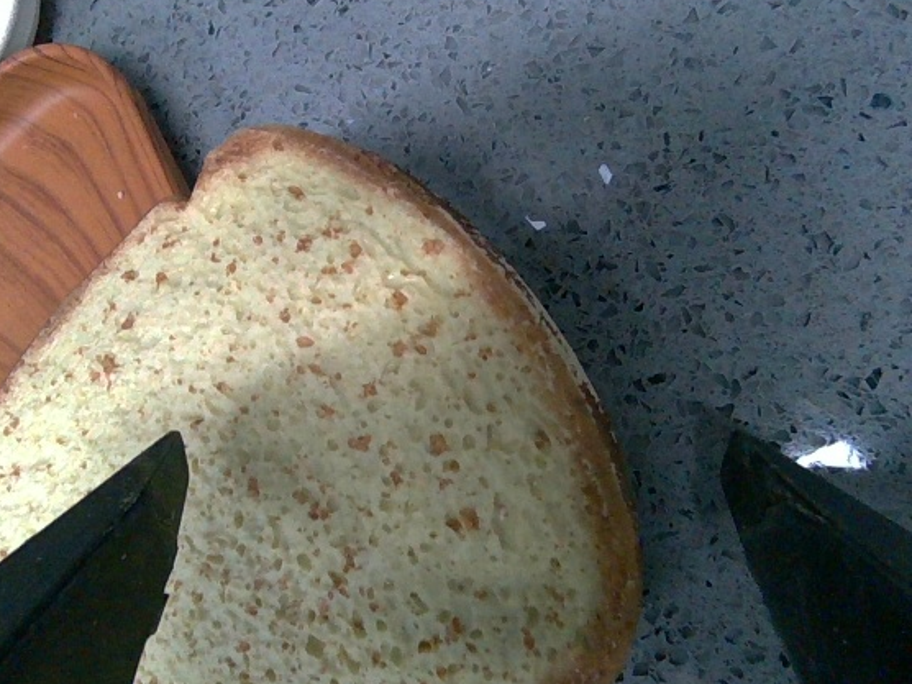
Query: Along the gripper's pointing direction, would the orange tray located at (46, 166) lie beyond a 7 in advance?
Result: No.
Query: The orange tray sideways from the fingers: how far? Measure in inches. No need to be exact. Positive means left.
Result: +4
Query: wrist view, fingers at the orange tray, up or down?
Result: up
